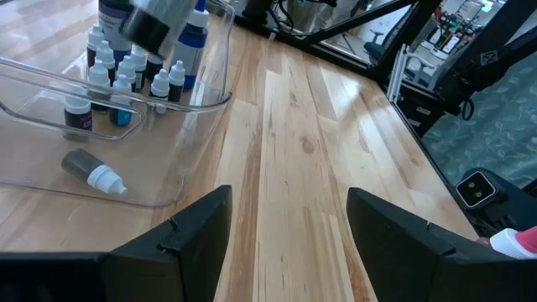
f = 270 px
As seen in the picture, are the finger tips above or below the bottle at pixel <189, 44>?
below
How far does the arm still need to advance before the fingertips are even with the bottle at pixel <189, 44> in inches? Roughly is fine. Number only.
9
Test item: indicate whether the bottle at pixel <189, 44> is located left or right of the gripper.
left
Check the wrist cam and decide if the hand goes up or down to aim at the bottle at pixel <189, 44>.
up
